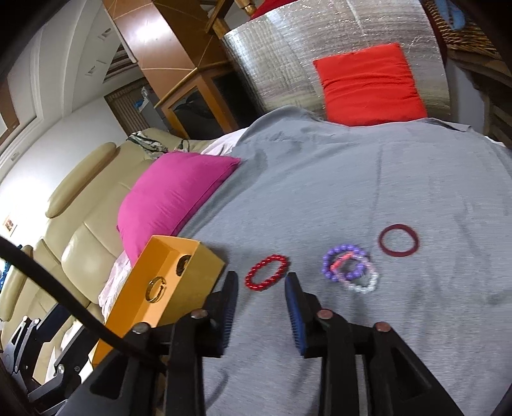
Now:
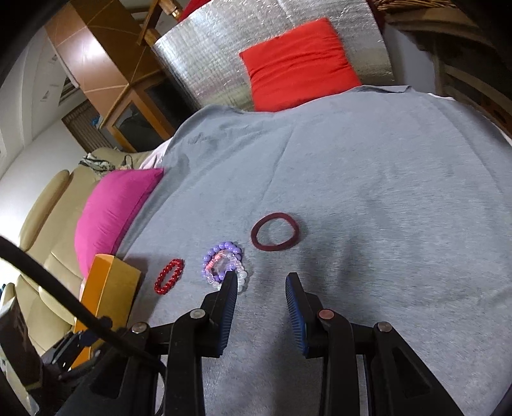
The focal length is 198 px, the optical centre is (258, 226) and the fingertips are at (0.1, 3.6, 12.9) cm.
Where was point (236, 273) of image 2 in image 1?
[366, 274]
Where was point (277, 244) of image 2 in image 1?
[402, 251]
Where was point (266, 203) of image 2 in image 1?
[381, 214]
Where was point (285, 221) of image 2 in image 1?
[405, 233]
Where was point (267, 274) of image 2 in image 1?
[395, 276]
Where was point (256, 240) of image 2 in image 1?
[382, 245]
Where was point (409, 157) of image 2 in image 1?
[482, 195]
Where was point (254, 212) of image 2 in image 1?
[373, 220]
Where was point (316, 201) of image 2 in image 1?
[426, 219]
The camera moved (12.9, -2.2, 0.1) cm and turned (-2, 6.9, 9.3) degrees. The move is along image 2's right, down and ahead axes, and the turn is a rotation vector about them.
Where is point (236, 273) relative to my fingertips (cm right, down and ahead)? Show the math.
Match in image 1: (366, 274)
Lens distortion: too large to triangulate
Estimated depth ≈ 21.1 cm
Right of the camera ≈ -2.5 cm
Down from the camera ≈ 5.2 cm
Offset = (right, down, depth) - fingertips = (-2.5, 5.2, 21.1) - (0.1, 3.6, 12.9) = (-2.6, 1.6, 8.2) cm
If I closed now, would that point be between the fingertips? no
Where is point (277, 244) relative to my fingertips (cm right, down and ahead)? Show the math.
Match in image 1: (402, 251)
Lens distortion: too large to triangulate
Estimated depth ≈ 20.4 cm
Right of the camera = (x - centre x) × depth / focal length = (277 - 258) × 20.4 / 198 = 2.0 cm
Down from the camera = (y - centre y) × depth / focal length = (244 - 226) × 20.4 / 198 = 1.9 cm
Offset = (right, down, depth) - fingertips = (2.0, 1.9, 20.4) - (0.1, 3.6, 12.9) = (1.9, -1.7, 7.5) cm
If I closed now, would that point be between the fingertips? no
